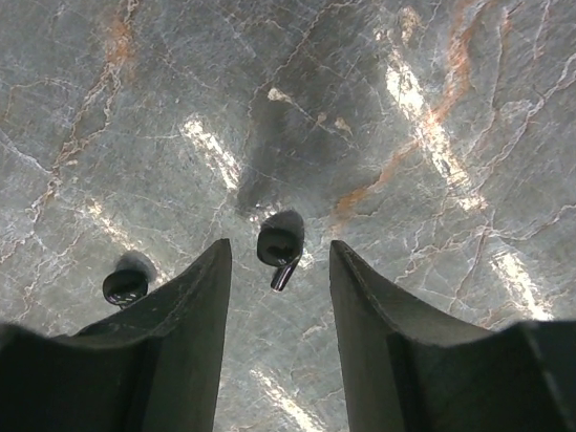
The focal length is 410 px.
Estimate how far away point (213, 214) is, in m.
0.165
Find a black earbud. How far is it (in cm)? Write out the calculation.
Pixel: (281, 231)
Endpoints: (257, 250), (302, 250)
Apparent span = 302 − 257 = 45 px
Physical span ≈ 1.8 cm
Depth = focal length × physical span ÷ apparent span = 410 × 1.8 ÷ 45 = 16.4 cm
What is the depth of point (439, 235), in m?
0.162
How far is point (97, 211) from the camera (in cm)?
16.9
